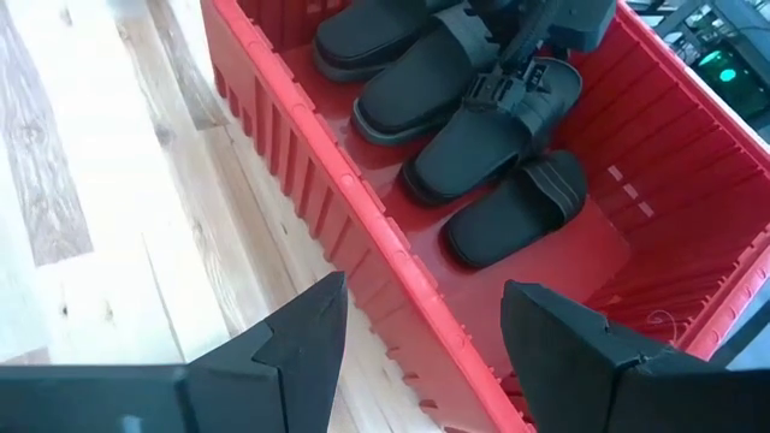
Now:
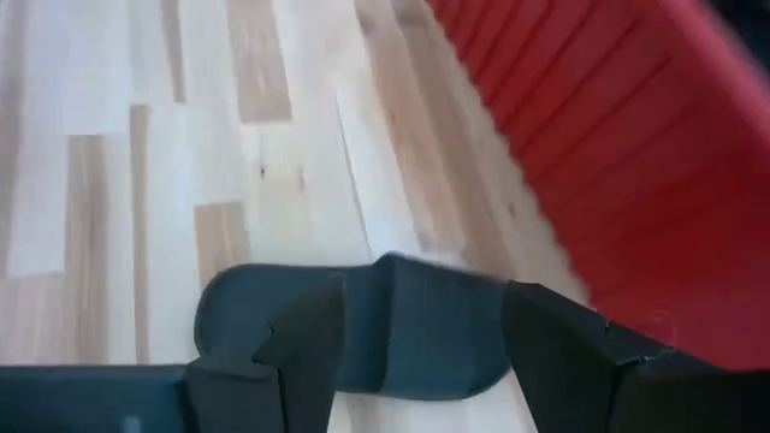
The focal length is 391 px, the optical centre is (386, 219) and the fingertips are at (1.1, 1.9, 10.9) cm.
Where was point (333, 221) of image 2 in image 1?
[144, 339]
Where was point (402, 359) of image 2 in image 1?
out of view
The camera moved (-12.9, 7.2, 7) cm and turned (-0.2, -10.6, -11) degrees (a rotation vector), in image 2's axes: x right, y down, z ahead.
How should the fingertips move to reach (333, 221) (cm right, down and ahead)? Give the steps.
Match in image 1: (144, 339)
Lens distortion: small
Corrected for the turn = (144, 339) rotated by (0.2, 10.6, 11) degrees = (219, 289)
Parallax in x = 219 − 333 = -114 px
Pixels from centre = 219 − 386 = -167 px
Depth = (focal length × move right − pixels from centre × move ahead) / parallax = (391 × (-12.9) − (-167) × 7) / (-114) = (-5043.9 − (-1169)) / (-114) = -3874.9 / (-114) = 34.0 cm
Right of the camera = (x − centre x) × depth / focal length = (333 − 386) × 34.0 / 391 = -4.6 cm
Down from the camera = (y − centre y) × depth / focal length = (221 − 219) × 34.0 / 391 = 0.2 cm
Offset = (right, down, depth) − fingertips = (-4.6, 0.2, 34.0) − (1.1, 1.9, 10.9) = (-5.7, -1.7, 23.1) cm
Is that point where the fingertips would close? no
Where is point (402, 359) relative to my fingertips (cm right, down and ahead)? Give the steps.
Match in image 1: out of view, so can't triangulate
Depth ≈ 24.9 cm
Right of the camera = (x − centre x) × depth / focal length = (402 − 386) × 24.9 / 391 = 1.0 cm
Down from the camera = (y − centre y) × depth / focal length = (359 − 219) × 24.9 / 391 = 8.9 cm
Offset = (right, down, depth) − fingertips = (1.0, 8.9, 24.9) − (1.1, 1.9, 10.9) = (-0.1, 7.0, 14.0) cm
Is that point where the fingertips would close? no
